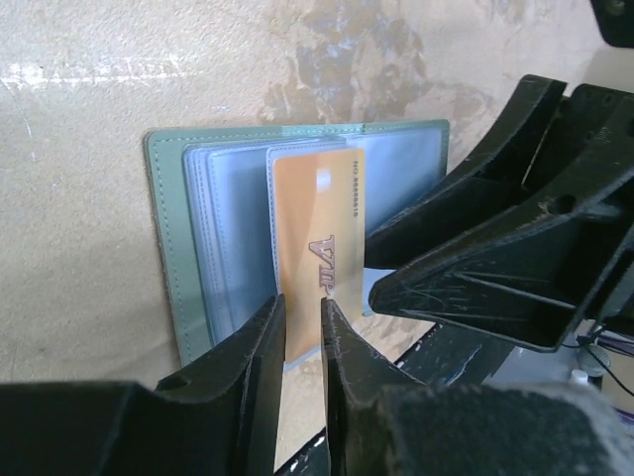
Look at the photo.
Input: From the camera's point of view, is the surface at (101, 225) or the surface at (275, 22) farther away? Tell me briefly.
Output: The surface at (275, 22) lies farther out.
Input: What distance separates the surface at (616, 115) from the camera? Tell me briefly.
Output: The camera is 133 millimeters from the surface at (616, 115).
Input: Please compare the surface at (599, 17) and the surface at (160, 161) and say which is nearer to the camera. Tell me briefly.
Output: The surface at (160, 161), by the look of it.
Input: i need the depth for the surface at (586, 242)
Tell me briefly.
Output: It's about 146 millimeters away.
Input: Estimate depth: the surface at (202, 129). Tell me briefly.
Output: 145 millimeters.
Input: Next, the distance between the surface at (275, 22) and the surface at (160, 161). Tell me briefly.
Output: It's about 75 millimeters.
